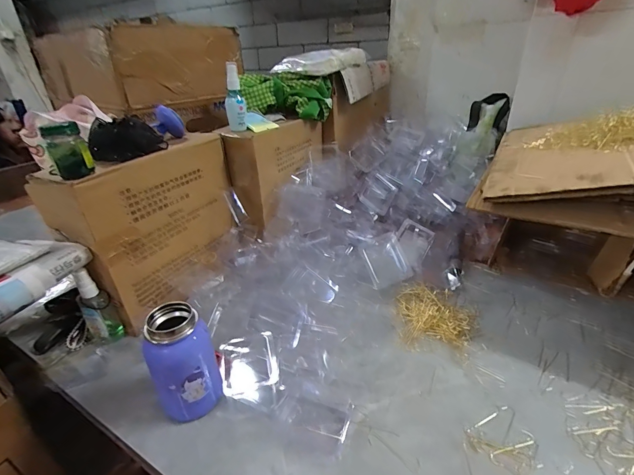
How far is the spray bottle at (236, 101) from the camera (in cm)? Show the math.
Edges: (235, 62), (234, 132)
Actual size ≈ 13.2 cm
Size in the image = √((235 - 234)² + (132 - 62)²) = 70 px
Focal length ≈ 330 px
Distance = focal length × actual size / size in the image = 330 × 13.2 / 70 = 62.2 cm
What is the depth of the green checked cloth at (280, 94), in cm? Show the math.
Edges: (241, 90), (332, 100)
Actual size ≈ 20.7 cm
Size in the image = √((332 - 241)² + (100 - 90)²) = 92 px
Distance = focal length × actual size / size in the image = 330 × 20.7 / 92 = 74.2 cm
